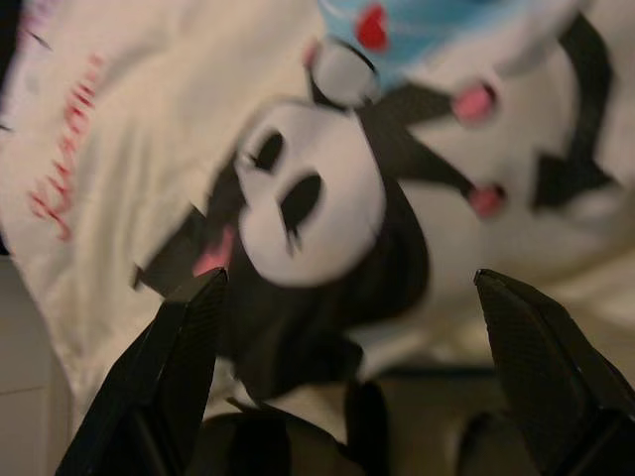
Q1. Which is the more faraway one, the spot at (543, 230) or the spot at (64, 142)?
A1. The spot at (64, 142)

